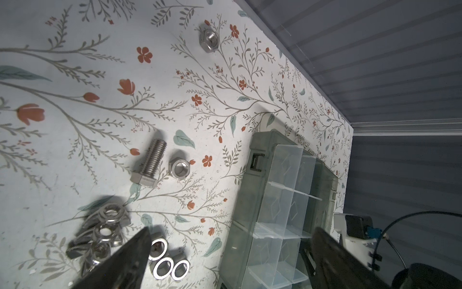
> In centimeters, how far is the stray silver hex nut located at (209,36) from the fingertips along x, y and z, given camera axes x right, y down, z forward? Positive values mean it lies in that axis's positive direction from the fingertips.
(-2.9, -19.0, 12.9)
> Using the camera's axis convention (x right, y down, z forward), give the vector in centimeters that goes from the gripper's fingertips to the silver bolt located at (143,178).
(-8.8, -1.9, 7.0)
